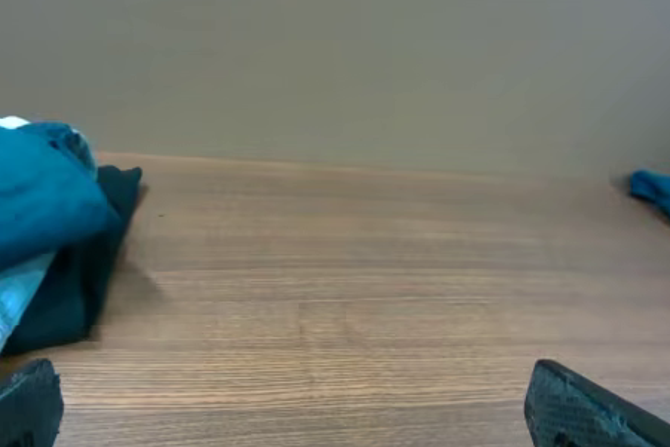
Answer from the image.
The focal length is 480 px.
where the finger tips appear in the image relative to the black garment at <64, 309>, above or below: Below
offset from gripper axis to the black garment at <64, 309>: Left: 152 millimetres / down: 122 millimetres
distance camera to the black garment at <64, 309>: 313 millimetres
